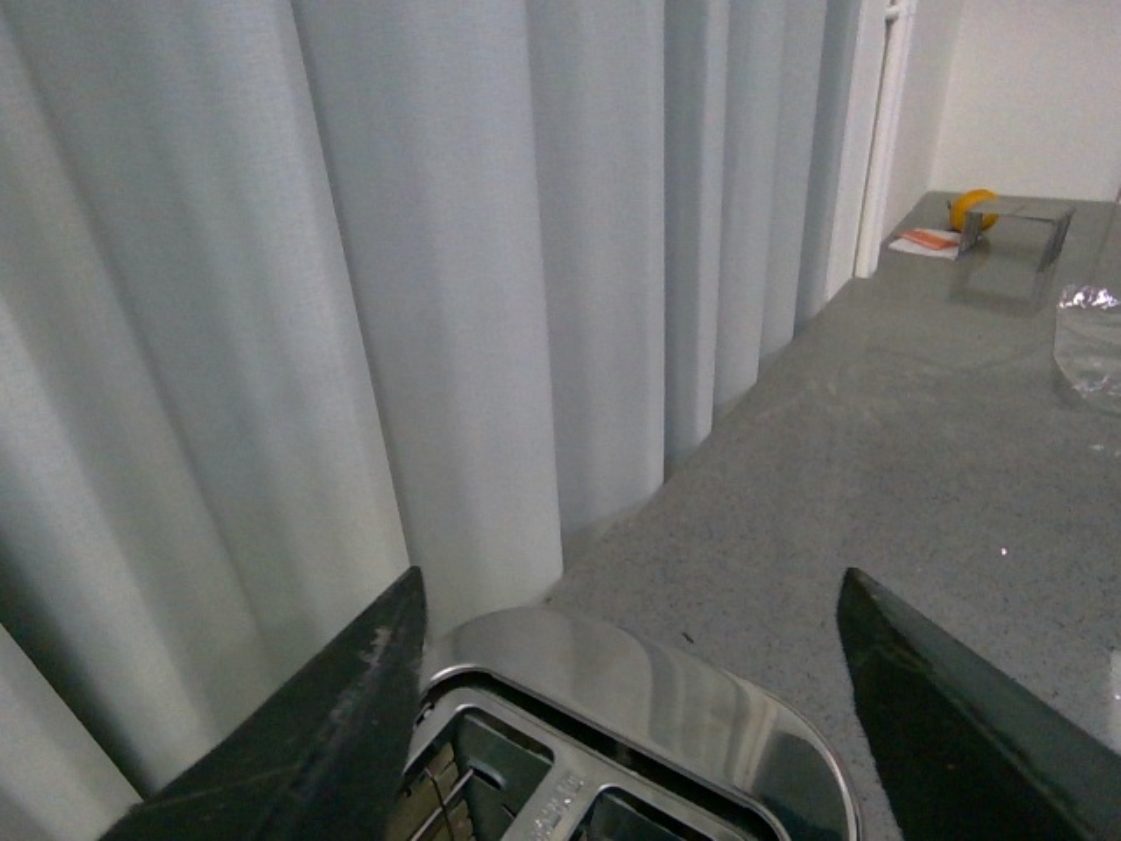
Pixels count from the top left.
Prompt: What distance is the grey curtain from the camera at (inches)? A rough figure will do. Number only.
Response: 12

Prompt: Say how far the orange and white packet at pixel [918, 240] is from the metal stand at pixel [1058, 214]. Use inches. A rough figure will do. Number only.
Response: 7

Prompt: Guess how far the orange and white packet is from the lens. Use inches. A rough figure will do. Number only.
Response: 42

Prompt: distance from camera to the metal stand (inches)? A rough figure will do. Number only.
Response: 40

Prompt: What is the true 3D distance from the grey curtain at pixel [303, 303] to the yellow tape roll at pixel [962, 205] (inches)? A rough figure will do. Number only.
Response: 43

